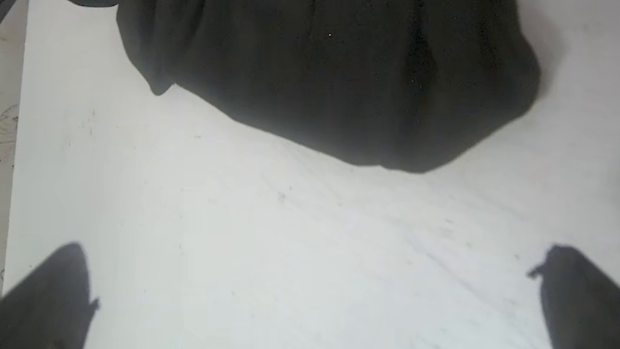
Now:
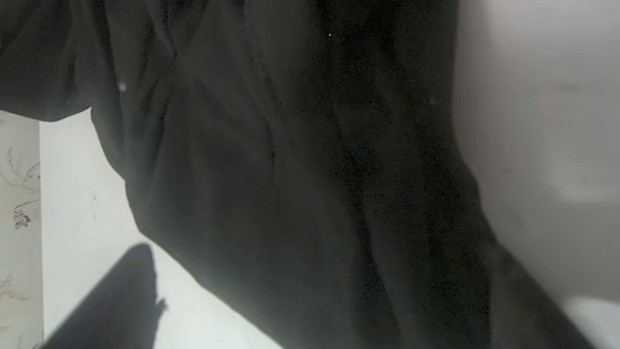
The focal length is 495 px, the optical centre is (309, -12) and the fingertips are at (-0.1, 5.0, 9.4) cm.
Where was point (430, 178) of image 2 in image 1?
out of view
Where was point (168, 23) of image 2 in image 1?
out of view
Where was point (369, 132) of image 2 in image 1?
out of view
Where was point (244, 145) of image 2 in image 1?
[289, 0]
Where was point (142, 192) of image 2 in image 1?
[179, 57]
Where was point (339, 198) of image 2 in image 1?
out of view
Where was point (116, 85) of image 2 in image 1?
out of view
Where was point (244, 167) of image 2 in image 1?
[284, 19]
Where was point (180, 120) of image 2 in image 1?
out of view
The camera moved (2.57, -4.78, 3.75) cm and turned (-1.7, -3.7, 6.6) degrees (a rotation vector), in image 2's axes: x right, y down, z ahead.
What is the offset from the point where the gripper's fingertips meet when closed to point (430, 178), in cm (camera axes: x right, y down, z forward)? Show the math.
Same point in image 1: out of view, so can't triangulate
Depth ≈ 9.8 cm
Right of the camera ≈ 2.4 cm
Down from the camera ≈ 3.5 cm
Offset = (right, down, depth) - fingertips = (2.4, 3.5, 9.8) - (-0.1, 5.0, 9.4) = (2.5, -1.5, 0.4) cm
Would closing now pinch that exact spot? maybe
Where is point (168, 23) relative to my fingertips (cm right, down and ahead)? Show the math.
Same point in image 1: out of view, so can't triangulate
Depth ≈ 18.6 cm
Right of the camera = (x - centre x) × depth / focal length = (168 - 309) × 18.6 / 495 = -5.3 cm
Down from the camera = (y - centre y) × depth / focal length = (23 - (-12)) × 18.6 / 495 = 1.3 cm
Offset = (right, down, depth) - fingertips = (-5.3, 1.3, 18.6) - (-0.1, 5.0, 9.4) = (-5.2, -3.7, 9.2) cm
Would closing now pinch that exact spot? no
